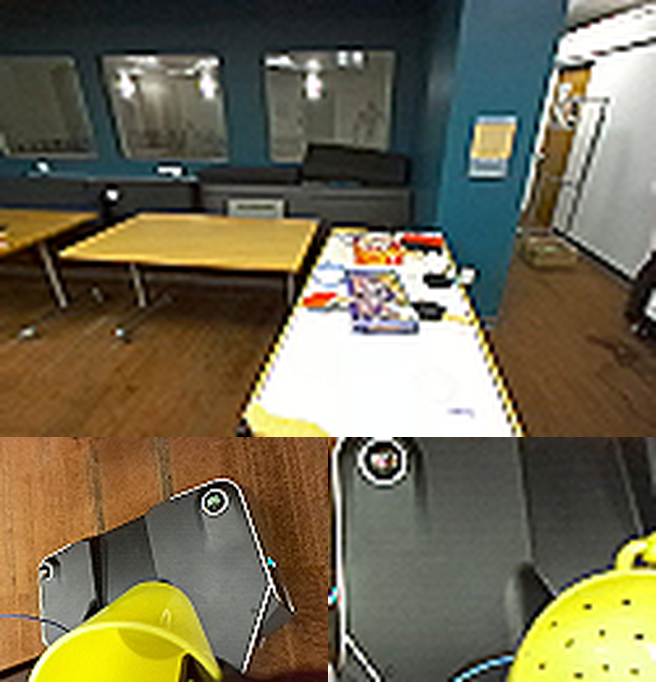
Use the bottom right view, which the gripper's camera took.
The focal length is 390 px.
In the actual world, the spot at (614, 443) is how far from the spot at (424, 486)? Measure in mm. Approximately 305 mm
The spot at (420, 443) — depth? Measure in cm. Approximately 45.3 cm
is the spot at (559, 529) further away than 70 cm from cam No
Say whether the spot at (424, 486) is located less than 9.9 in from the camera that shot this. No
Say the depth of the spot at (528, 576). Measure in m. Approximately 0.475 m
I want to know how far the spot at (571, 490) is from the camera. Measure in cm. Approximately 55.3 cm
